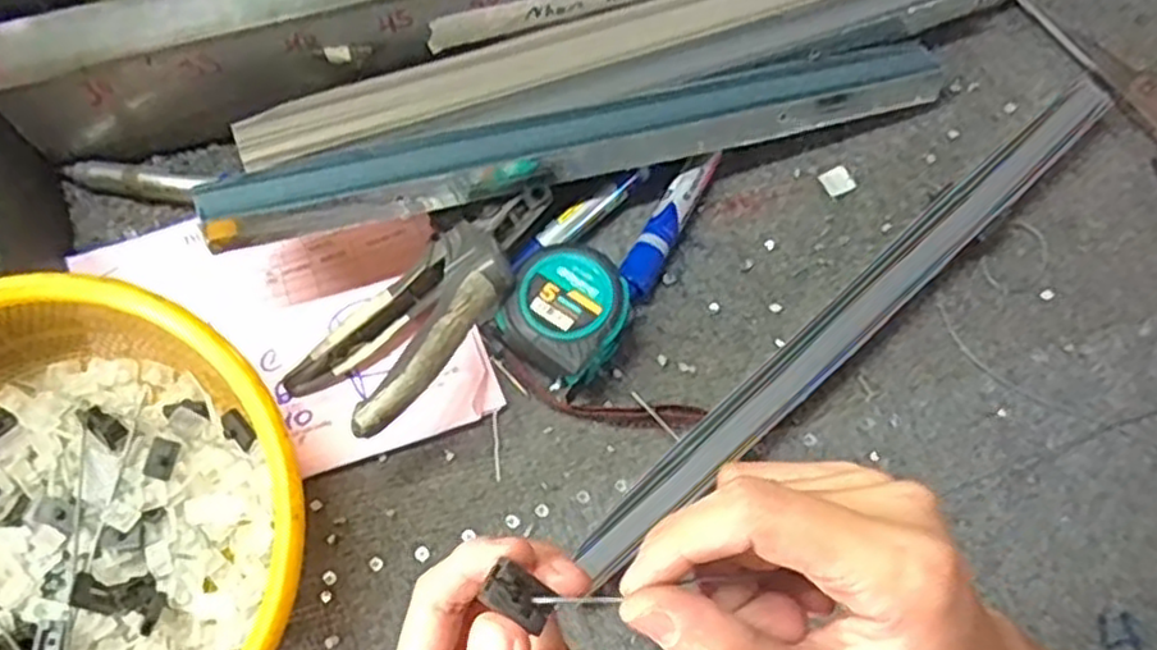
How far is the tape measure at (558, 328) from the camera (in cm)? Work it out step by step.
Edges: (606, 257), (522, 360)
Physical size ≈ 6.9 cm
Apparent size = √((606 - 522)² + (360 - 257)²) = 133 px
Focal length ≈ 850 px
Distance from the camera = focal length · physical size / apparent size = 850 · 6.9 / 133 = 44.1 cm
